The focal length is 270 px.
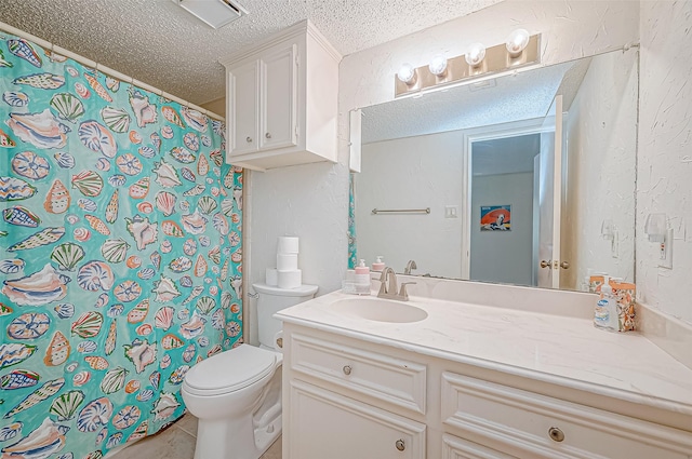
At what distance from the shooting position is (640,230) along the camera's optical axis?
949mm

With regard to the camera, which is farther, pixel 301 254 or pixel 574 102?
pixel 301 254

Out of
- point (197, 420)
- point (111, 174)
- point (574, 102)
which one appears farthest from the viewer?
point (197, 420)

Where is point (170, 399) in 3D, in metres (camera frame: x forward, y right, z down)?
(1.61, -1.06, 1.02)

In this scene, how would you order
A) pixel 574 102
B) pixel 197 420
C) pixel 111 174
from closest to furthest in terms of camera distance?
1. pixel 574 102
2. pixel 111 174
3. pixel 197 420

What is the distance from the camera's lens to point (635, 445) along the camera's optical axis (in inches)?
23.2

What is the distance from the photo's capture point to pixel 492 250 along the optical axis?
1253 millimetres

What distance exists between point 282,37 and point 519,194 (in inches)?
56.2

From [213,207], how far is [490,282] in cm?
176

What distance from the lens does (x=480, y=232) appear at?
1.29 m

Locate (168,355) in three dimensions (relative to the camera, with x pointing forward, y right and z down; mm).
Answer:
(1612, -1070, 761)

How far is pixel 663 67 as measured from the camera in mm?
844

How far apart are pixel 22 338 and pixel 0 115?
916 mm

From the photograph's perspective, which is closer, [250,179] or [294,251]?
[294,251]

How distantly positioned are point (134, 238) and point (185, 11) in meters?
1.18

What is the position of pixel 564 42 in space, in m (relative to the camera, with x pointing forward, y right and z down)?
(1.12, 0.91, -0.78)

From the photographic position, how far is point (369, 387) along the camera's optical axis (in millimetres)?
890

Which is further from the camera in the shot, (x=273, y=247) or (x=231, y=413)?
(x=273, y=247)

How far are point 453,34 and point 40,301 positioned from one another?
226 centimetres

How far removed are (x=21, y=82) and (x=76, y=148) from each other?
28 cm

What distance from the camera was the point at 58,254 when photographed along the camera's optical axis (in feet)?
3.97

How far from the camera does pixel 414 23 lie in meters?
1.35

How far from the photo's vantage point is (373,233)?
1.54 m
